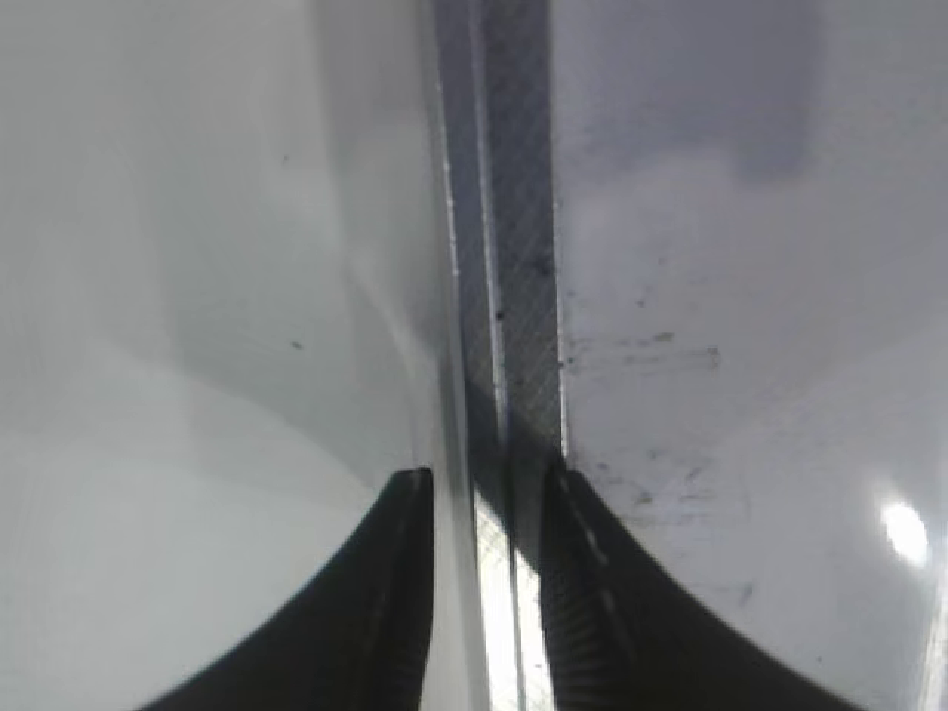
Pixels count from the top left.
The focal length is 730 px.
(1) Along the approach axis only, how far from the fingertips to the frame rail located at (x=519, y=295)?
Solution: 8 mm.
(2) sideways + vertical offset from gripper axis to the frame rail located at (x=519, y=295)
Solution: Right: 5 mm, then up: 37 mm.
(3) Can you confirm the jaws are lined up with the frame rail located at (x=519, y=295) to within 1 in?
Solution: no
